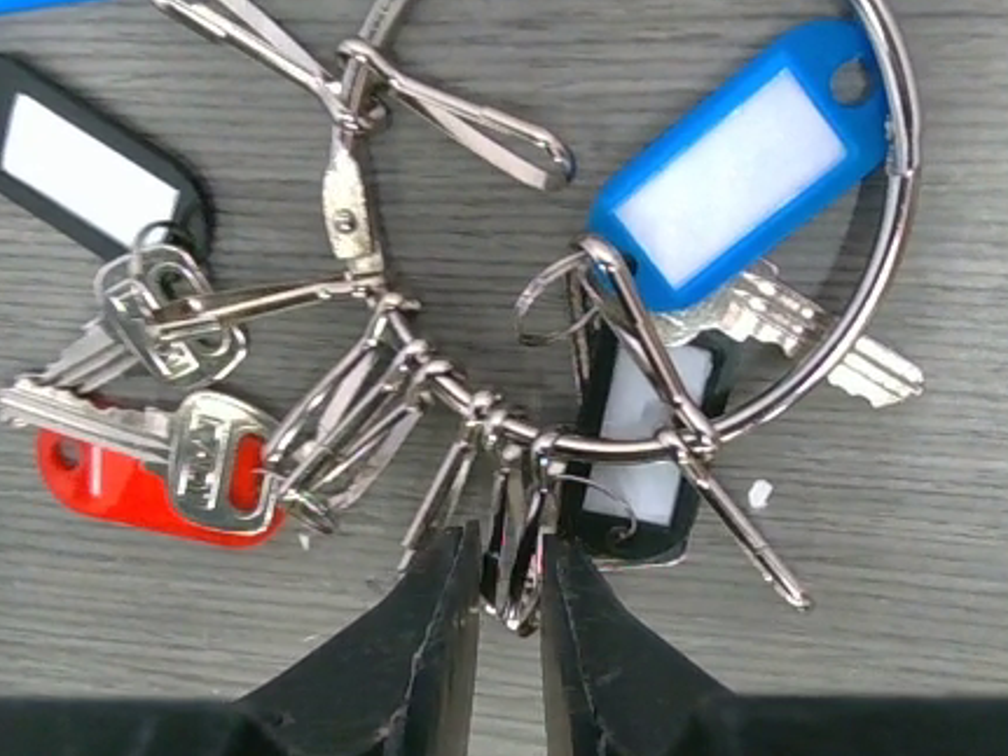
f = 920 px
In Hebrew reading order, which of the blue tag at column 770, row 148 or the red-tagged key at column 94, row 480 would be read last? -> the red-tagged key
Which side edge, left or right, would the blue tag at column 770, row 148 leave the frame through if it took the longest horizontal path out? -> left
